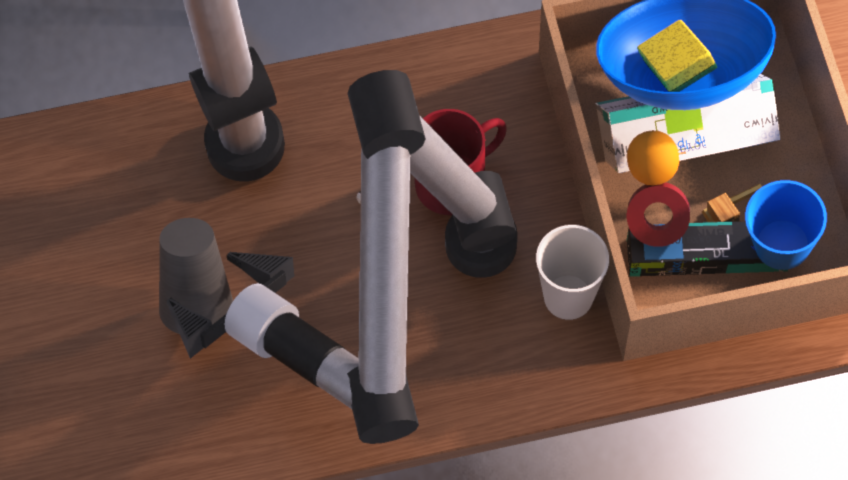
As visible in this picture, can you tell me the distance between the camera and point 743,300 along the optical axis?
7.237ft

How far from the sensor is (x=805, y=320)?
7.567 feet

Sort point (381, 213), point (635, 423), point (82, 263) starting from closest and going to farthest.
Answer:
point (381, 213) → point (82, 263) → point (635, 423)

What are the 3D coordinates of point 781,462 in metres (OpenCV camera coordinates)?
(0.509, 0.317, 2.954)

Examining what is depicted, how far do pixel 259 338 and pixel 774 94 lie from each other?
27.21 inches

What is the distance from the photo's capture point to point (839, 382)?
3.001 meters

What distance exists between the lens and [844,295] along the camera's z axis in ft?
7.414

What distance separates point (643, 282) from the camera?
7.653 ft

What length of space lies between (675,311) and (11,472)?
2.428 feet

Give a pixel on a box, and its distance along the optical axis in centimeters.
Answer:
[698, 252], 230.3 centimeters

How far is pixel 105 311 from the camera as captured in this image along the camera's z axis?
2.336 metres

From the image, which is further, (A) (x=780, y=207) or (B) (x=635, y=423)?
(B) (x=635, y=423)

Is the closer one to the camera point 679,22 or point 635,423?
point 679,22

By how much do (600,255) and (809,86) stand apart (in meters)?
0.352

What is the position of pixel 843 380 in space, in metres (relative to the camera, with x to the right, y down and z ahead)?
(0.607, 0.203, 3.002)

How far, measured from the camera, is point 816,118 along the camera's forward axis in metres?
2.398

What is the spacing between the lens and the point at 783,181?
2.248m

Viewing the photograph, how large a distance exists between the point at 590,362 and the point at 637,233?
0.152m
